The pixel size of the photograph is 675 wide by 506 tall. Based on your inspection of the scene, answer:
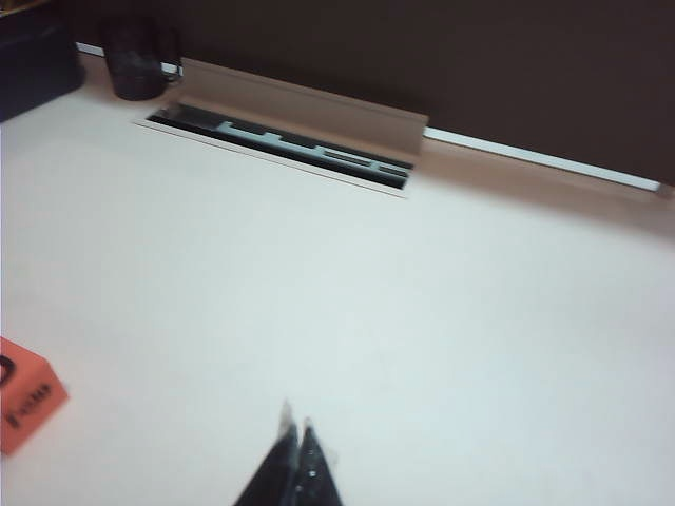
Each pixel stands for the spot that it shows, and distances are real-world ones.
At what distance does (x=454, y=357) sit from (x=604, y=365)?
0.443ft

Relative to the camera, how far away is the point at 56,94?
0.689 m

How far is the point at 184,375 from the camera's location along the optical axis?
38.6 centimetres

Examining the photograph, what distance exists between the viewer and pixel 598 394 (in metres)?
0.403

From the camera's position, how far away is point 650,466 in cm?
36.0

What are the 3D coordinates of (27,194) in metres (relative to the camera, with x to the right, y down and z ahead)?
(-0.351, -0.063, 0.536)

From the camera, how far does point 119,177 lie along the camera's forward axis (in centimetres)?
57.2

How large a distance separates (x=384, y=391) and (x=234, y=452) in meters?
0.124

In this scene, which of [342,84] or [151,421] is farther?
[342,84]

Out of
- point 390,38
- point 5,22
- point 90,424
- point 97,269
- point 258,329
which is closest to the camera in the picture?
point 90,424

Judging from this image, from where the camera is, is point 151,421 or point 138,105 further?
point 138,105

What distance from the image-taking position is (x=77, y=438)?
1.124 ft

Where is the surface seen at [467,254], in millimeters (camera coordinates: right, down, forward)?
(134, 3, 519)

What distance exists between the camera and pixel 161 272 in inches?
18.34

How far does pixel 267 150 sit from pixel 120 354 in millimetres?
338

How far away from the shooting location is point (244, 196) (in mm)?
563

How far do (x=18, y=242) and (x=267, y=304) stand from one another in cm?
26.1

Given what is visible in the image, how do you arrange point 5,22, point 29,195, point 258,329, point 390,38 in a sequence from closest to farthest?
point 258,329, point 29,195, point 390,38, point 5,22

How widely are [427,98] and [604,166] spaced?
243mm

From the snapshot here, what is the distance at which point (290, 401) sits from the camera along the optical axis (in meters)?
0.377

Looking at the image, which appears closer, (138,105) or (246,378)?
(246,378)

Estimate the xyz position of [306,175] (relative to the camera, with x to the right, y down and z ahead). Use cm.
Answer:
(-4.7, -9.6, 60.6)

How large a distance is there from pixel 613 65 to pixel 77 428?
62.7 centimetres
